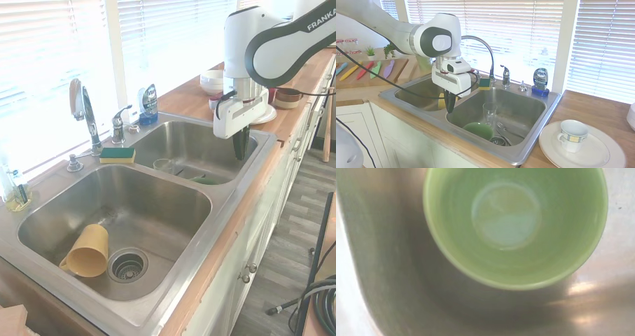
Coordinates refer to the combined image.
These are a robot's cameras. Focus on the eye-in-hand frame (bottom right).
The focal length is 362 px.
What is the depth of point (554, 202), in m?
0.37
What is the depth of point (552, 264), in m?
0.34
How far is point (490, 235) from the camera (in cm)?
38.3
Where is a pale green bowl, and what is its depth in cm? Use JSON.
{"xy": [515, 206], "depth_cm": 38.3}
